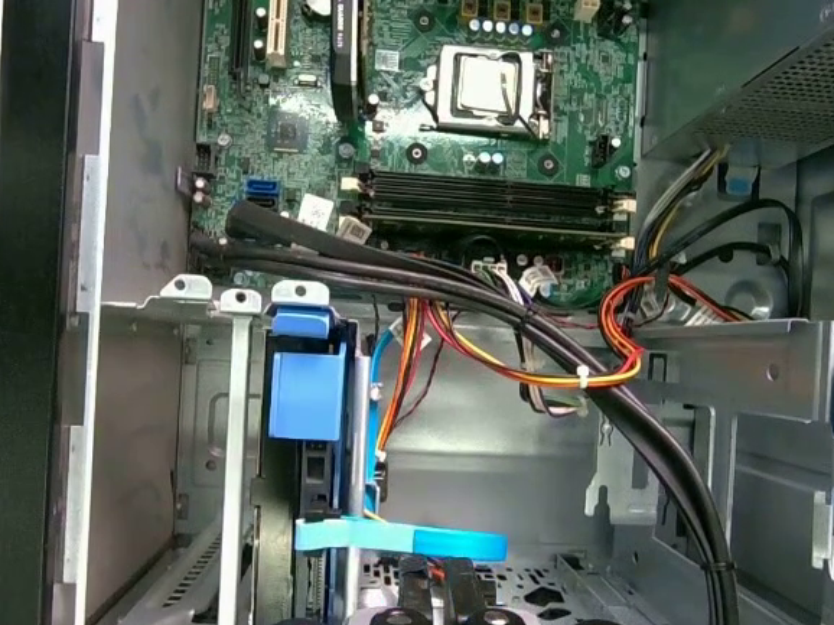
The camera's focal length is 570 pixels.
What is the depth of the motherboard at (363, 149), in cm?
31.6
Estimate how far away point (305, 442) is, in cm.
17.7
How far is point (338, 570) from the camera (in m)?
0.18
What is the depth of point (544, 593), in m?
0.29
